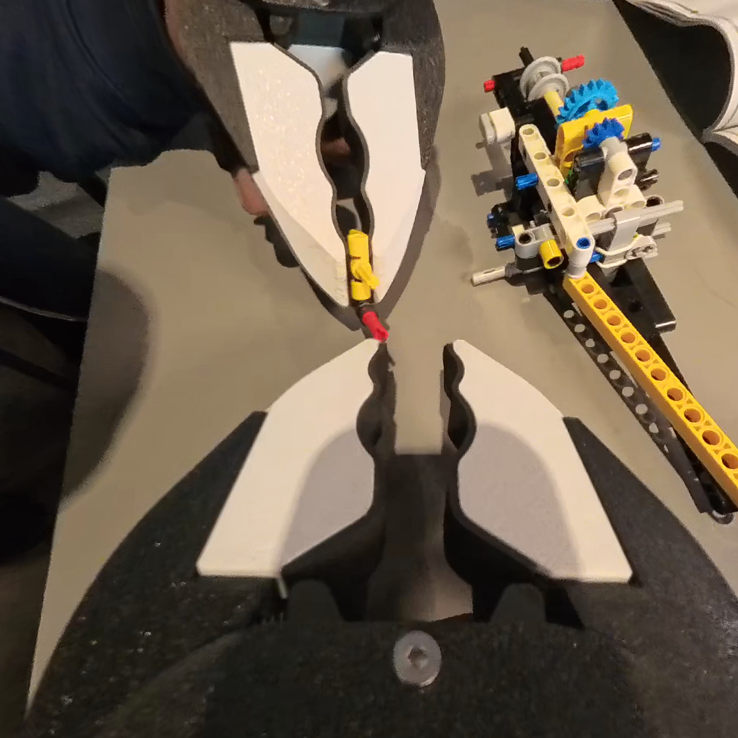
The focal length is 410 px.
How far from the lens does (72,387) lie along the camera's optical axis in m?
0.25

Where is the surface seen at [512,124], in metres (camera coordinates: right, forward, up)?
(0.063, 0.170, 0.105)

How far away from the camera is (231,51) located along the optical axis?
0.14 meters

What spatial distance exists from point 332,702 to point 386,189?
15.4 centimetres

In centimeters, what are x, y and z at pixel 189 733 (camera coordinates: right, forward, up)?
(-1.8, 4.6, -3.8)

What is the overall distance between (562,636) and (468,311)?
0.486 feet

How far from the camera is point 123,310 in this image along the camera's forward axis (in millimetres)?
243

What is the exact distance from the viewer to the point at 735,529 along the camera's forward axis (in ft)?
0.40

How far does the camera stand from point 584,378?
0.16m

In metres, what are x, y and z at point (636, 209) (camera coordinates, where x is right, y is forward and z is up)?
(0.096, 0.137, 0.057)

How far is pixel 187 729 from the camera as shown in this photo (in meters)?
0.05

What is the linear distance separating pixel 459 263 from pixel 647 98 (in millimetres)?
143

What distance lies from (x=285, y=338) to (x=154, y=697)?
165 mm

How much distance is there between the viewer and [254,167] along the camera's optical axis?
149mm

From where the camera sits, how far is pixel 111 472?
7.85 inches

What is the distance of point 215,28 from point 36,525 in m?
0.22

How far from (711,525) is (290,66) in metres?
0.21

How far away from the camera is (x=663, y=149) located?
0.19 metres
